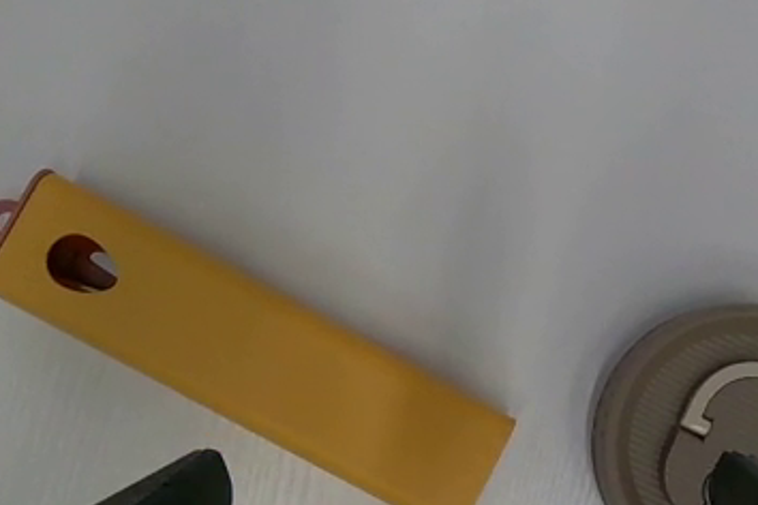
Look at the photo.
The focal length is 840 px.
To line up with the gripper, the orange block at column 157, row 304 should be shifted sideways, as seen in the image, to the right.
The correct sideways move for the gripper to avoid the brown-grey lid is to the left.
